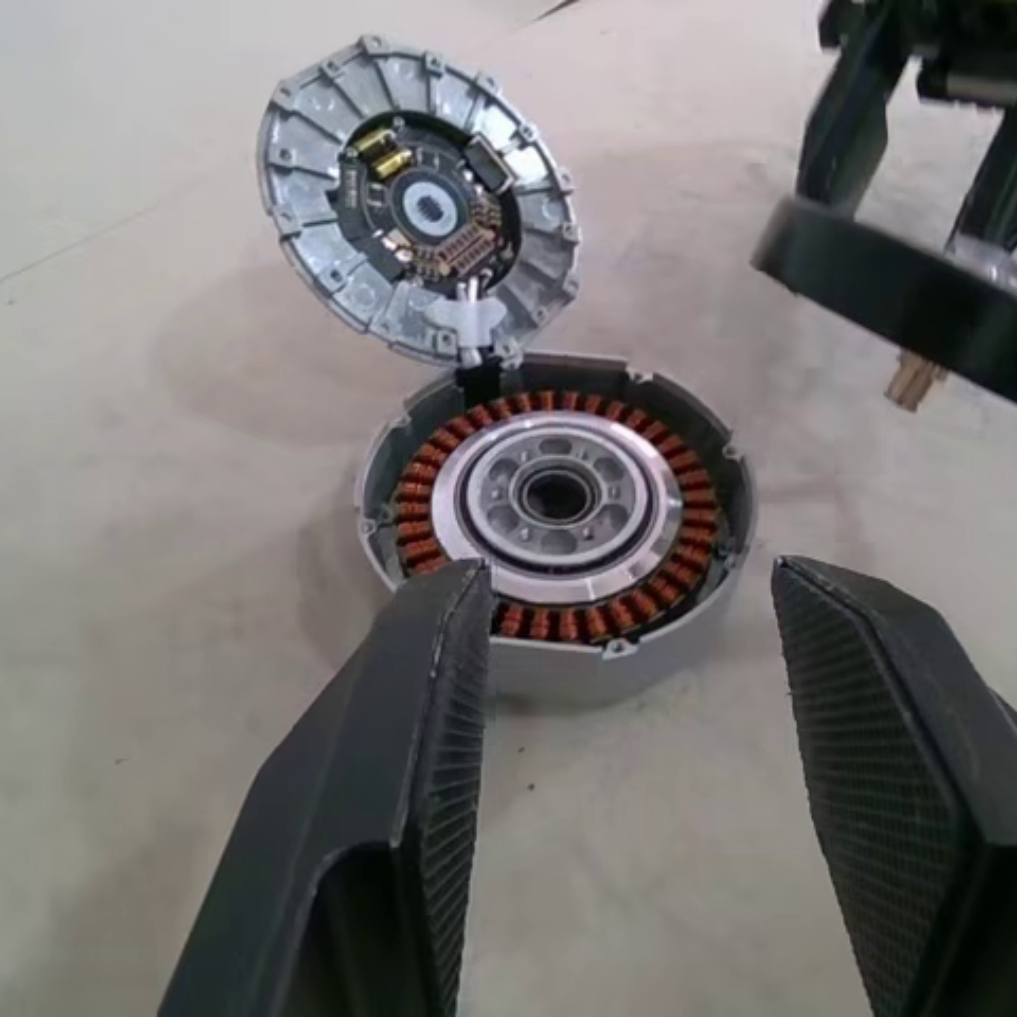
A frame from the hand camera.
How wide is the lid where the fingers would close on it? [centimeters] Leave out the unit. 8.2
